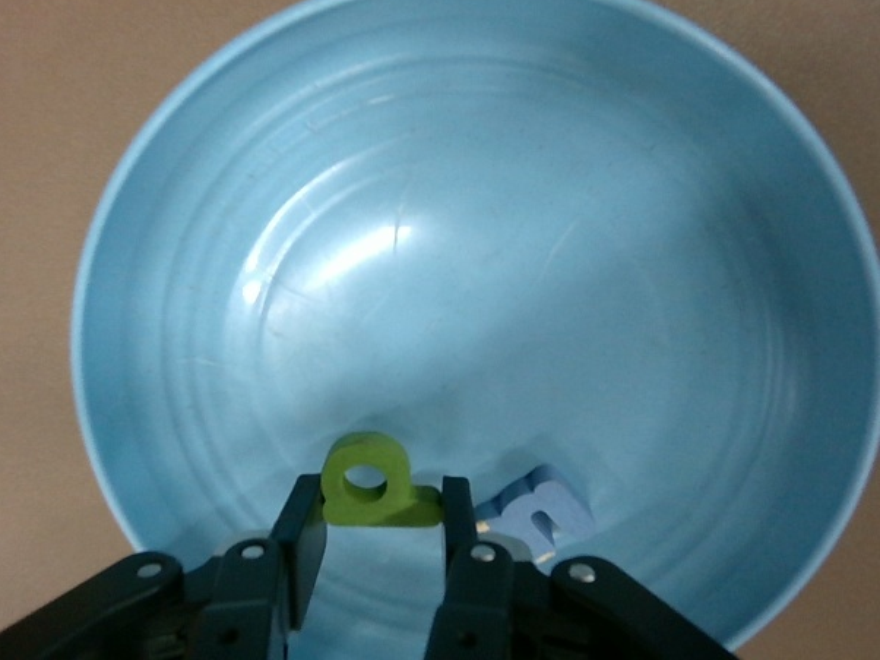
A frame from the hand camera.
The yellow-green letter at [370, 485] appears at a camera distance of 168mm.
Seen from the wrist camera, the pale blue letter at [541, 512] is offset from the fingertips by 47mm to the right.
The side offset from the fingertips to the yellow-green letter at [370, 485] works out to 3mm to the left.
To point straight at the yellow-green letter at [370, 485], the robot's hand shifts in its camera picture up.
